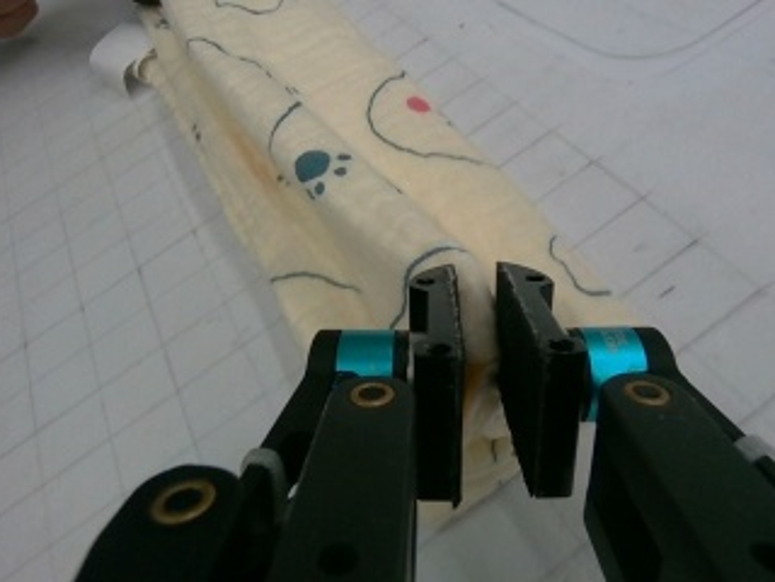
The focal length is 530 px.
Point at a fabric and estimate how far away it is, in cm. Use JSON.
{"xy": [366, 200], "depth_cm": 15.0}
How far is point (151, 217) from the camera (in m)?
0.204
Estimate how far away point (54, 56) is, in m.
0.305
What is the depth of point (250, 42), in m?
0.219
